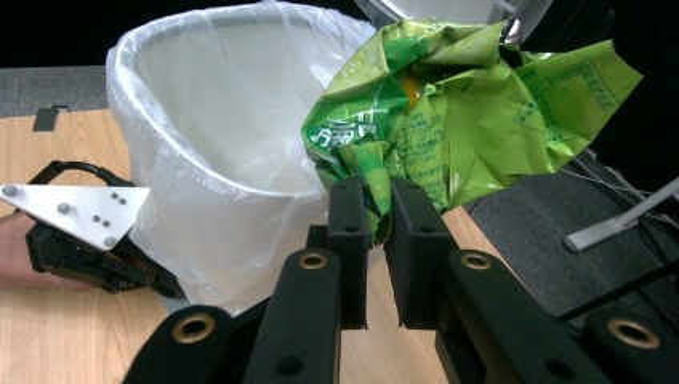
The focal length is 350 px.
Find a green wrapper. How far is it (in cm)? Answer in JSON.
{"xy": [449, 111], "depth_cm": 12.6}
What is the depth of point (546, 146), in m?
0.12
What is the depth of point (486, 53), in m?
0.12
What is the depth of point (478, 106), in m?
0.12
